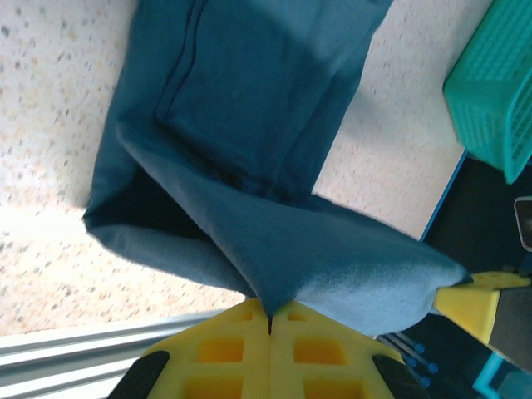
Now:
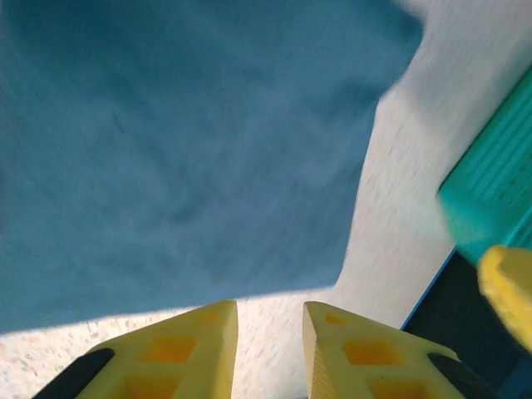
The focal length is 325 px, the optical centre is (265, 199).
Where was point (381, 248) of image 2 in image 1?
[399, 141]
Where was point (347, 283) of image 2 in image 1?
[373, 172]
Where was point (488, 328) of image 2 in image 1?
[501, 221]
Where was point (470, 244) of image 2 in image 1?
[478, 136]
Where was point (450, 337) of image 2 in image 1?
[468, 236]
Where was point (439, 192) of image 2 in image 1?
[445, 87]
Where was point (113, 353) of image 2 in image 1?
on the gripper
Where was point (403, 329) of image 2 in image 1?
[424, 238]
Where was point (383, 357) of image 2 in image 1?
on the gripper
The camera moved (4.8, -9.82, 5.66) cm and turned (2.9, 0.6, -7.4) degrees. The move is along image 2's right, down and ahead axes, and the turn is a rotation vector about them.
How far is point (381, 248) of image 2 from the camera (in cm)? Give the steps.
Same point in image 1: (399, 141)
Lens distortion: small
With the camera's turn undone = (399, 141) rotated by (-2.9, -0.6, 7.4) degrees = (399, 175)
Shift in y = 175 − 248 = -73 px
Pixels from centre = 175 − 199 = -24 px
Depth = (focal length × move down − pixels from centre × move ahead) / shift = (325 × (-9.82) − (-24) × 5.66) / (-73) = (-3191.5 − (-135.84)) / (-73) = -3055.66 / (-73) = 41.9 cm
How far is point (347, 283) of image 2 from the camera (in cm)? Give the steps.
Same point in image 1: (373, 172)
Lens distortion: small
With the camera's turn undone = (373, 172) rotated by (-2.9, -0.6, 7.4) degrees = (371, 202)
Shift in y = 202 − 283 = -81 px
Pixels from centre = 202 − 199 = 3 px
Depth = (focal length × move down − pixels from centre × move ahead) / shift = (325 × (-9.82) − 3 × 5.66) / (-81) = (-3191.5 − 16.98) / (-81) = -3208.48 / (-81) = 39.6 cm
